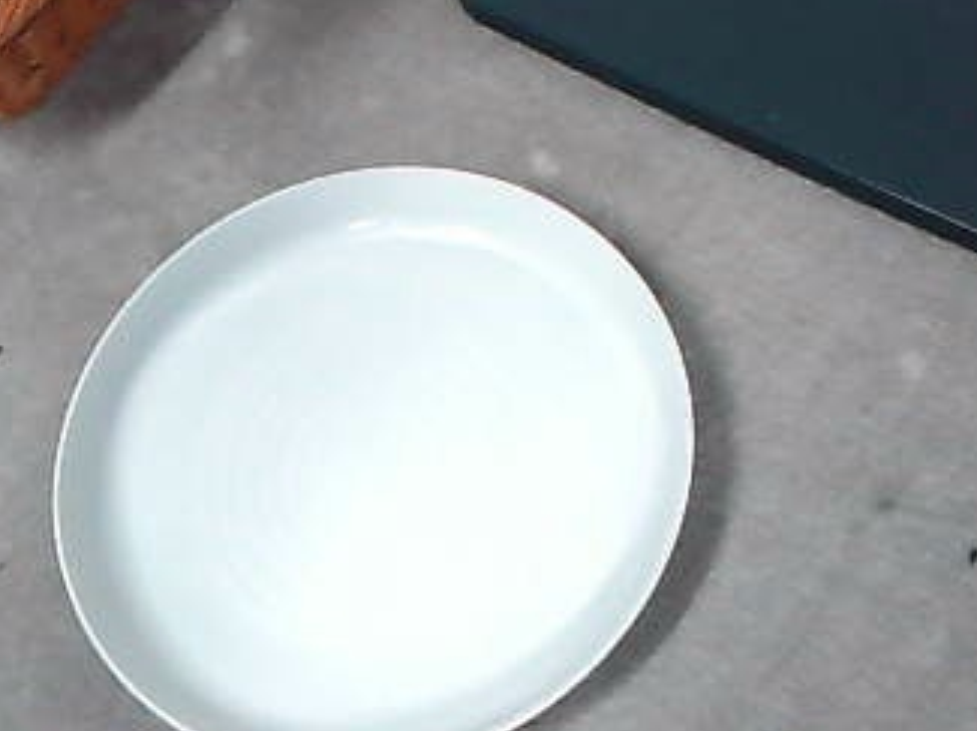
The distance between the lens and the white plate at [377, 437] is 399 mm.
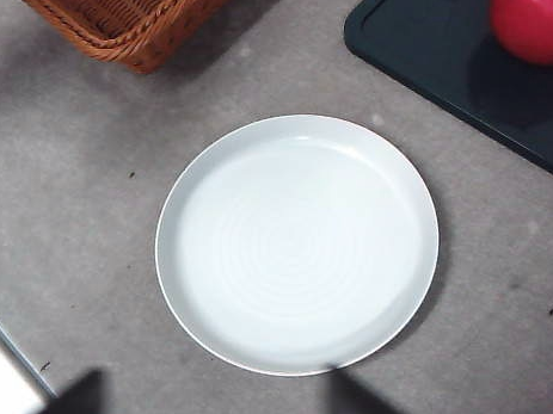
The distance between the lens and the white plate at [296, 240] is 370 mm.
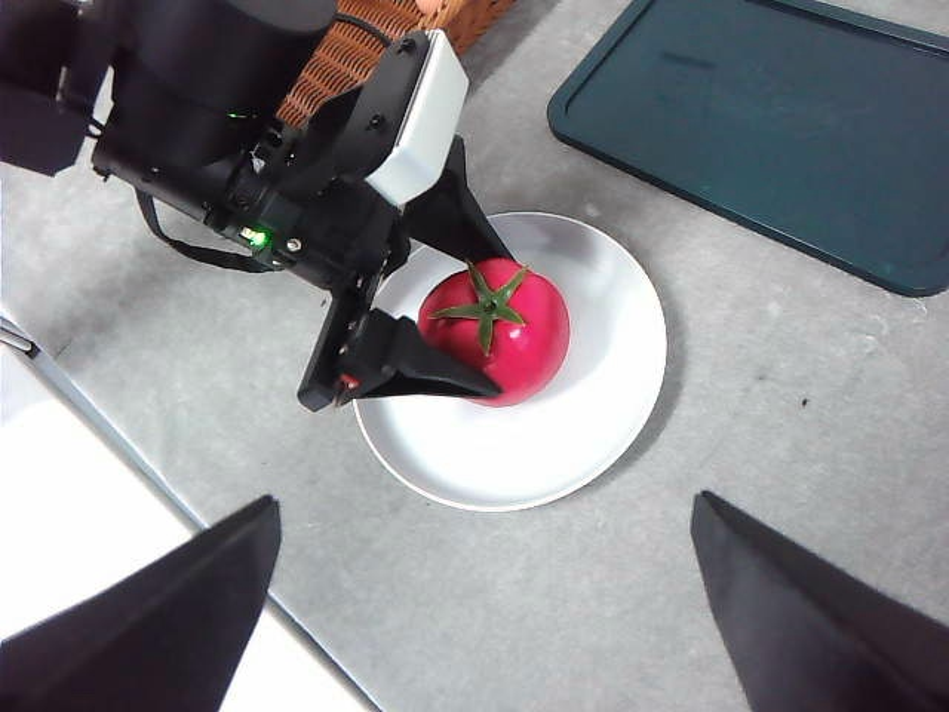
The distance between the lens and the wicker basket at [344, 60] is 530 mm.
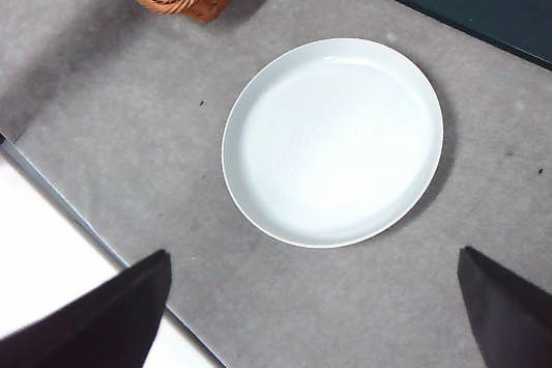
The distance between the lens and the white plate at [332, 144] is 392 mm.
